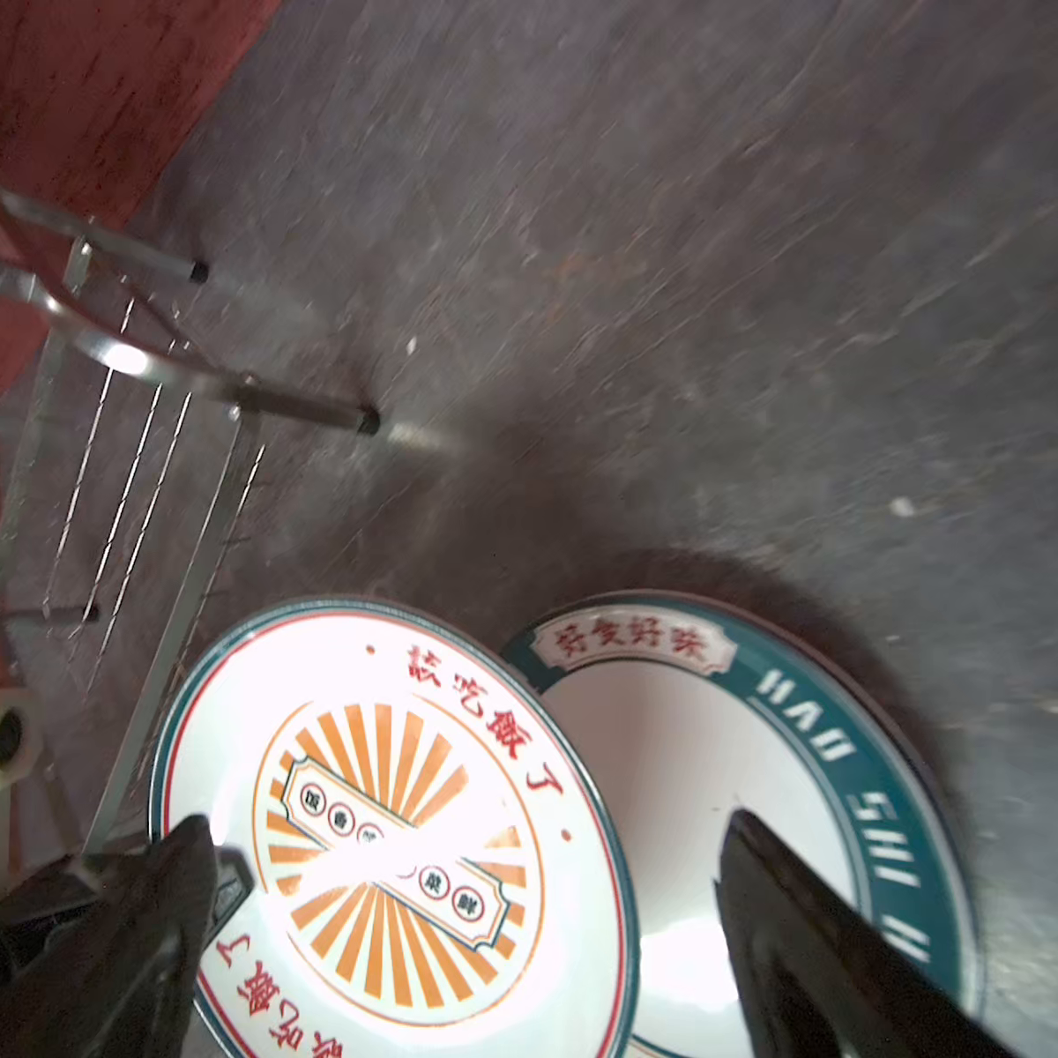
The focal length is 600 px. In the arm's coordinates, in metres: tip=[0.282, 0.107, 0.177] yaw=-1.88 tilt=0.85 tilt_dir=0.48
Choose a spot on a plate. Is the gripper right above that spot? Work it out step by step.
Plate: at (430, 927)
Where the gripper would land: (721, 696)
Error right in the image ≈ -0.086 m
Error up in the image ≈ -0.076 m
Image right, in the arm's axes = (cos(yaw), sin(yaw)) = (cos(-1.88), sin(-1.88)) = (-0.304, -0.953)
Image up, in the arm's axes = (-sin(yaw), cos(yaw)) = (0.953, -0.304)
Move = error right × image right + error up × image up = -0.086 × (-0.304, -0.953) + (-0.076) × (0.953, -0.304) = (-0.046, 0.105) m
Goal = tip + move = (0.282, 0.107) + (-0.046, 0.105) = (0.236, 0.212) m
Distance to move = √((-0.046)² + 0.105²) = 0.115 m
Lined up (within 0.02 m)? 0.115 ≥ 0.02, so no
